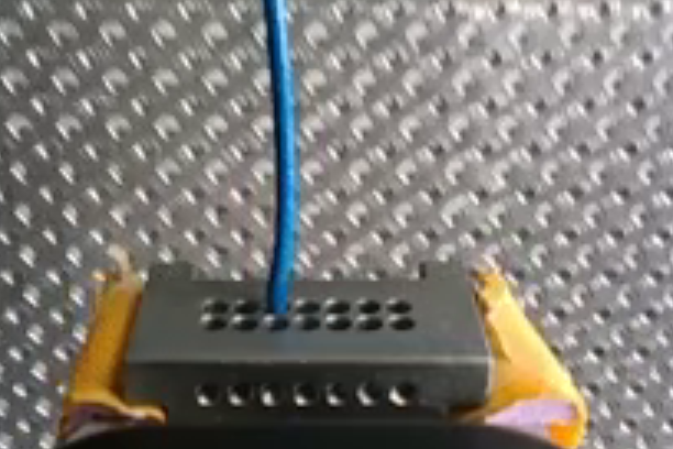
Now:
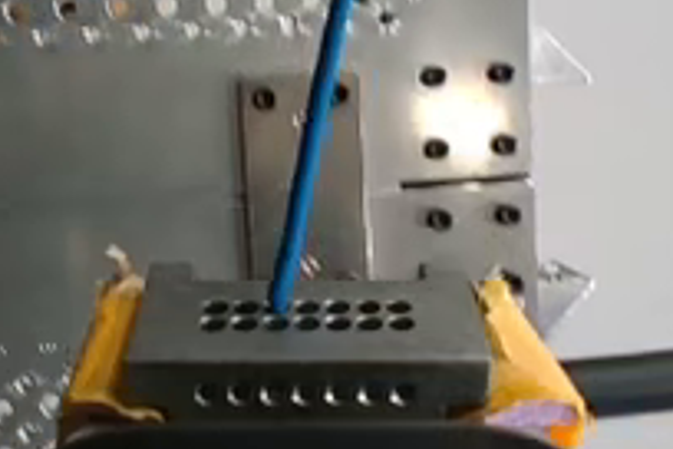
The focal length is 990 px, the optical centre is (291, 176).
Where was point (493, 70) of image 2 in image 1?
out of view
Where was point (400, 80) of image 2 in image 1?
out of view
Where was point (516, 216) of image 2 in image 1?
out of view
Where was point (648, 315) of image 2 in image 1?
out of view
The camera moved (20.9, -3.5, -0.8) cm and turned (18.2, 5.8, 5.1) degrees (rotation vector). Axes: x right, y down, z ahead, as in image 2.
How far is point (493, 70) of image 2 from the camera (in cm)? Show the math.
In image 1: out of view, so can't triangulate
Depth ≈ 42.0 cm
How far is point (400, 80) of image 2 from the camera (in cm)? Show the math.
In image 1: out of view, so can't triangulate
Depth ≈ 41.6 cm
